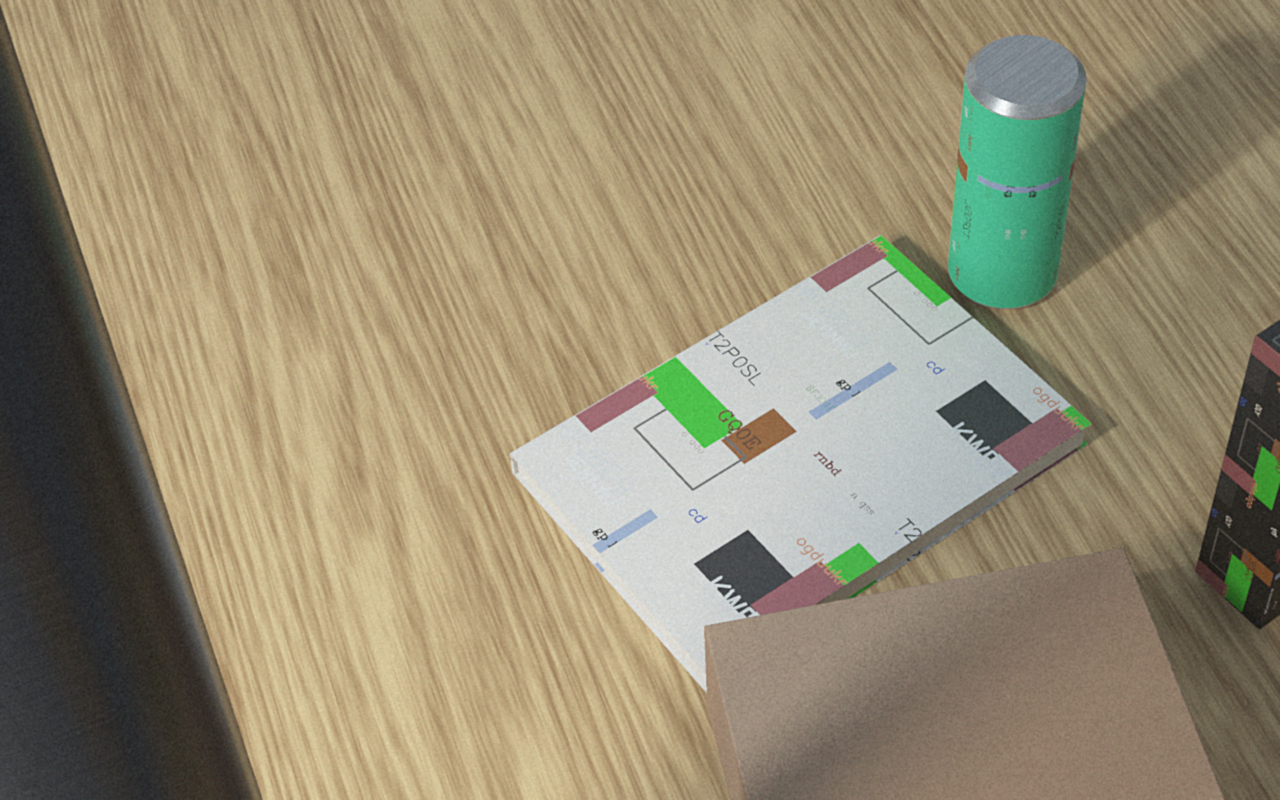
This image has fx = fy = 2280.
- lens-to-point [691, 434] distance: 1035 millimetres
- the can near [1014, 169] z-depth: 1016 millimetres
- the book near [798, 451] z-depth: 1027 millimetres
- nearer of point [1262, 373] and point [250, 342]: point [1262, 373]
